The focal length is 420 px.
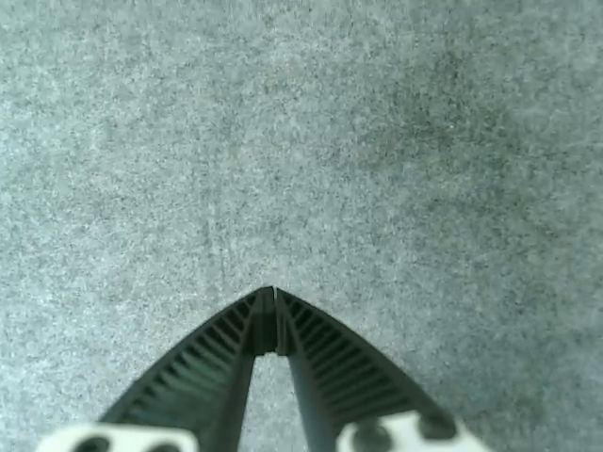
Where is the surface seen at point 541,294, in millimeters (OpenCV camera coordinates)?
(139, 39, 246)

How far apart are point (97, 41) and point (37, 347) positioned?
0.636ft

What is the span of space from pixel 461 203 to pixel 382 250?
0.052 meters

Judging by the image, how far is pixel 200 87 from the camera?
25.0 cm

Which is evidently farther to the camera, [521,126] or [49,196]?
[49,196]

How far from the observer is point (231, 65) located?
9.76 inches

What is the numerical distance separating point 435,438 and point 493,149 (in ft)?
0.679

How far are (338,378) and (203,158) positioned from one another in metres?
0.192

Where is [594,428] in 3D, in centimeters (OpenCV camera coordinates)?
(17.5, 12.0, 25.0)

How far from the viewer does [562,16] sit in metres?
0.233

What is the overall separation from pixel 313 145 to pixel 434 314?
0.122 metres

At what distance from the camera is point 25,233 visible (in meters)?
0.266

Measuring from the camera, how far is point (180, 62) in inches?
9.84

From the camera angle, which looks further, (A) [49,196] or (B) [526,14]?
(A) [49,196]

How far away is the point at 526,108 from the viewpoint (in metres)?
0.238

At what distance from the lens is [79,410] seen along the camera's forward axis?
27.4cm

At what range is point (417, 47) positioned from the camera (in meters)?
0.240

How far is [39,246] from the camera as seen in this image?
266 mm

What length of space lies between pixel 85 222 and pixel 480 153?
0.781 feet

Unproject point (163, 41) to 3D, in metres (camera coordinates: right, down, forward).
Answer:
(-0.080, -0.108, 0.250)
